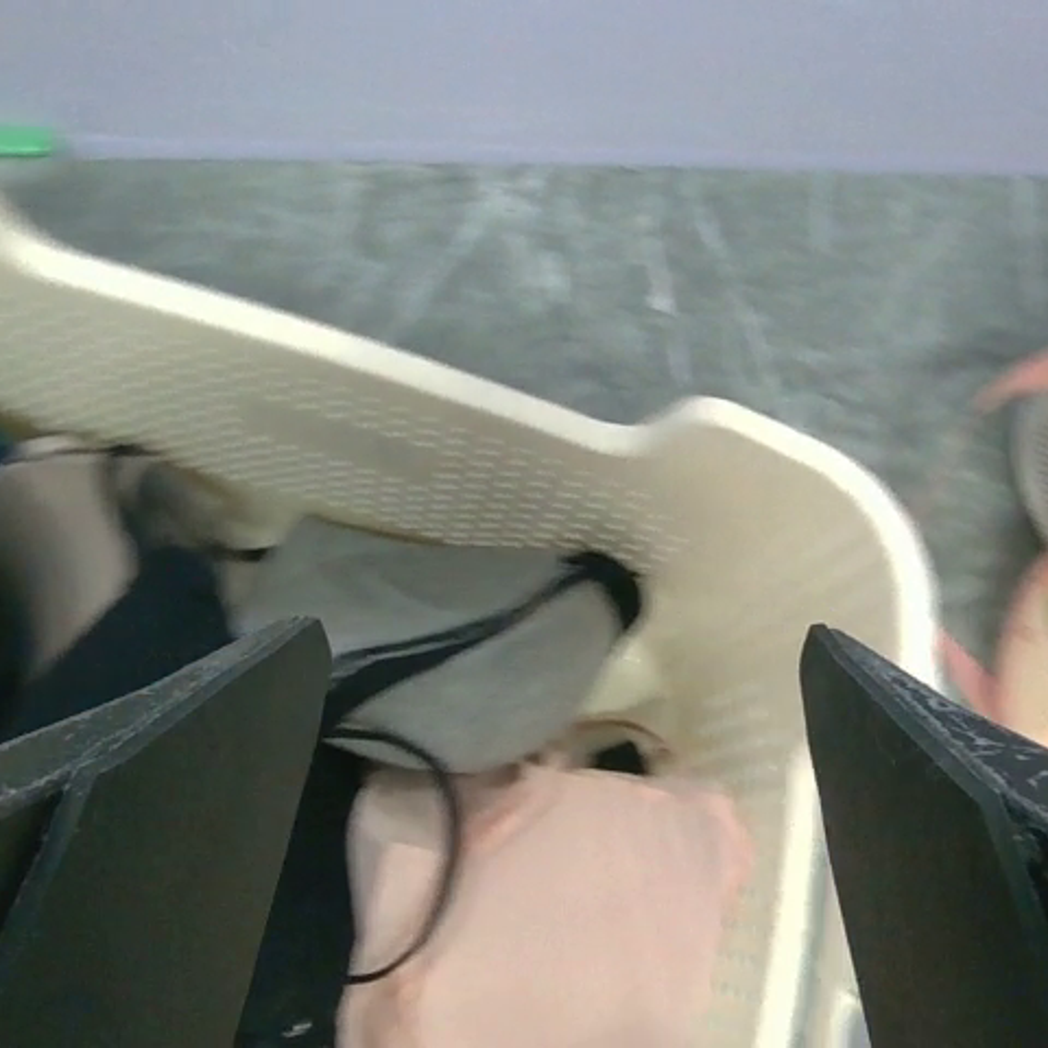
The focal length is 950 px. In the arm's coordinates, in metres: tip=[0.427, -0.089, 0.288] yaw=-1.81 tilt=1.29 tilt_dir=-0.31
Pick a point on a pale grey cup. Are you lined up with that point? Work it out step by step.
Pale grey cup: at (518, 682)
Going straight down, the gripper lands at: (447, 792)
Offset right in the picture: about 0.019 m
Offset up in the picture: about 0.033 m
Picture right, in the arm's axes = (cos(yaw), sin(yaw)) = (cos(-1.81), sin(-1.81)) = (-0.237, -0.972)
Picture up, in the arm's axes = (-sin(yaw), cos(yaw)) = (0.972, -0.237)
Move = offset right * picture right + offset up * picture up = 0.019 * (-0.237, -0.972) + 0.033 * (0.972, -0.237) = (0.028, -0.026) m
New position = tip + move = (0.427, -0.089) + (0.028, -0.026) = (0.455, -0.115) m
Distance to move = sqrt(0.028^2 + (-0.026)^2) = 0.038 m
Lined up (within 0.02 m)? 0.038 >= 0.02, so no
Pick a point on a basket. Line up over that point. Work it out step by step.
Basket: at (725, 448)
Going straight down, the gripper lands at: (447, 792)
Offset right in the picture: about 0.066 m
Offset up in the picture: about 0.088 m
Picture right, in the arm's axes = (cos(yaw), sin(yaw)) = (cos(-1.81), sin(-1.81)) = (-0.237, -0.972)
Picture up, in the arm's axes = (-sin(yaw), cos(yaw)) = (0.972, -0.237)
Move = offset right * picture right + offset up * picture up = 0.066 * (-0.237, -0.972) + 0.088 * (0.972, -0.237) = (0.070, -0.085) m
New position = tip + move = (0.427, -0.089) + (0.070, -0.085) = (0.497, -0.174) m
Distance to move = sqrt(0.070^2 + (-0.085)^2) = 0.110 m
Lined up before moving (within 0.02 m)? 0.110 >= 0.02, so no
